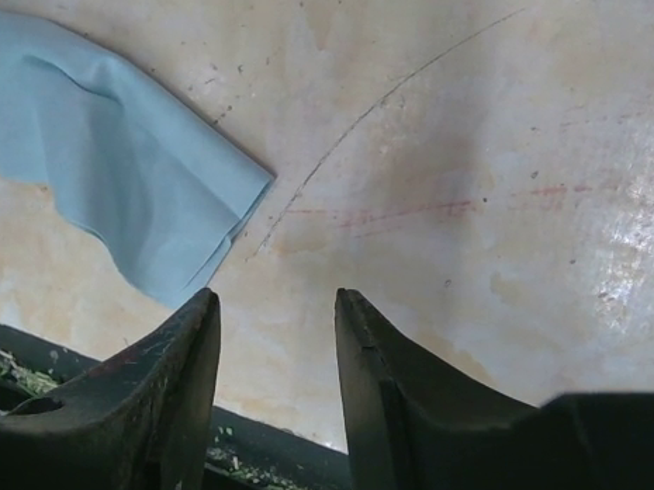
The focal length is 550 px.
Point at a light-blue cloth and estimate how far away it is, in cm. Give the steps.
Position in the image: (104, 149)
Edges: (46, 183), (139, 69)
Span in the image = sqrt((139 - 46)**2 + (183 - 69)**2) = 147 px
Actual span ~ 5.3 cm
Depth = focal length * actual span / span in the image = 550 * 5.3 / 147 = 19.8 cm
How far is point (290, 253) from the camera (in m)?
0.18
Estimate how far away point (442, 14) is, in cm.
15.1
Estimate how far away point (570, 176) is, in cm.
14.8
